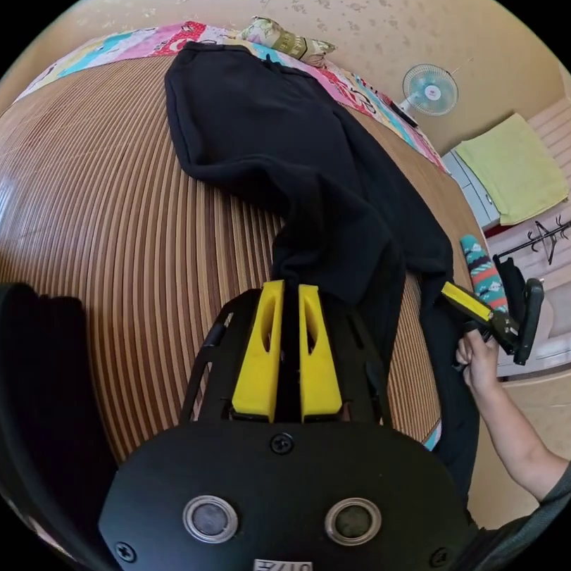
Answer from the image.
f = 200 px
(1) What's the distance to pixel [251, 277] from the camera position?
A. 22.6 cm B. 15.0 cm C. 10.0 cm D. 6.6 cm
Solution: B. 15.0 cm
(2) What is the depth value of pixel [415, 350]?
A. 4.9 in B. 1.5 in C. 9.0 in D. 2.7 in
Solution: C. 9.0 in
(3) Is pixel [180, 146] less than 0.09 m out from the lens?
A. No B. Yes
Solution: A. No
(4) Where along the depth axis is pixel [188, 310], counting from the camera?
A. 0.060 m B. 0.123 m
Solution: B. 0.123 m
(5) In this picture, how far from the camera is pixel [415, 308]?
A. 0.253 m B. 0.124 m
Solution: A. 0.253 m
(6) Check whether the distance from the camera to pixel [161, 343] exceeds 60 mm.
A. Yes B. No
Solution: A. Yes
